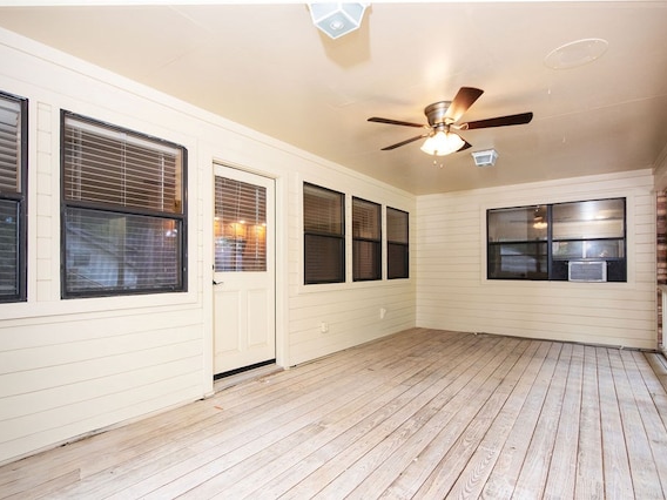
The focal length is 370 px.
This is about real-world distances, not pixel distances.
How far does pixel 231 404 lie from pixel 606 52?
3.73m

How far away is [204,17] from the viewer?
2025mm

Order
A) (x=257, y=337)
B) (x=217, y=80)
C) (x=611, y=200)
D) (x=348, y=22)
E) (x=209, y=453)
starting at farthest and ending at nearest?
(x=611, y=200) > (x=257, y=337) > (x=217, y=80) > (x=209, y=453) > (x=348, y=22)

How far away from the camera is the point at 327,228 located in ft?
16.2

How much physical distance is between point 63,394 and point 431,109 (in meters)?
3.49

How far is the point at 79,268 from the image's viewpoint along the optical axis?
8.02 feet

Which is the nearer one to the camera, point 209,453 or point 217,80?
point 209,453

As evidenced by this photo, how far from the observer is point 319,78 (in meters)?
2.69

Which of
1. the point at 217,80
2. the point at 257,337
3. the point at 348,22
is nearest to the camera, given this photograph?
the point at 348,22

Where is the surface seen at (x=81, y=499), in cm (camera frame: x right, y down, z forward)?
(-129, 127, 181)

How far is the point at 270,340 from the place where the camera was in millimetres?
4084

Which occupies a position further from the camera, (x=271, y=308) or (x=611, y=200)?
(x=611, y=200)

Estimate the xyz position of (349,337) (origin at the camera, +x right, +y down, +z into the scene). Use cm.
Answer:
(21, 123, 517)

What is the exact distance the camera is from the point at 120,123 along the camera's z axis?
267 cm

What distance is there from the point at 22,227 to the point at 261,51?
1.86m

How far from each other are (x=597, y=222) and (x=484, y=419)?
168 inches

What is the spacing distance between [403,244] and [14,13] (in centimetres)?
583

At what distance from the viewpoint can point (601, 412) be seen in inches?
121

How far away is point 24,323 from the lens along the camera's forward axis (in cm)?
217

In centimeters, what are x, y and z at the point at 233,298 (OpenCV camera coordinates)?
(-103, 50, 369)

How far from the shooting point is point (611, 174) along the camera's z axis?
217 inches

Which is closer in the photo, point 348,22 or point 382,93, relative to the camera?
point 348,22

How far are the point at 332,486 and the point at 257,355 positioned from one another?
6.94 feet
